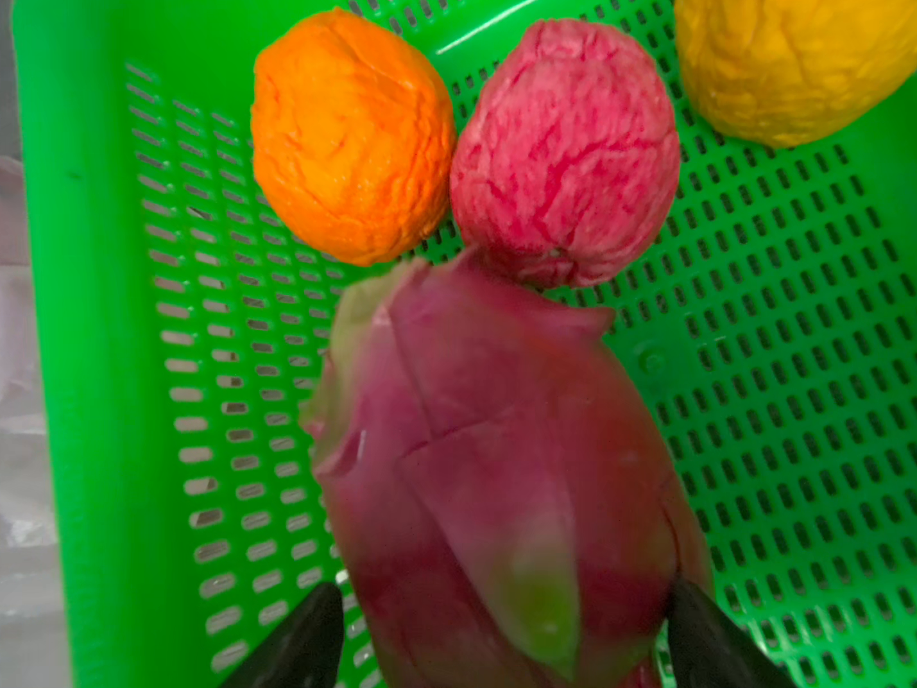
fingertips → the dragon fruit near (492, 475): 3.9 cm
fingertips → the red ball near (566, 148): 10.3 cm
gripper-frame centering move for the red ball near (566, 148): 1.2 cm right, 8.3 cm up
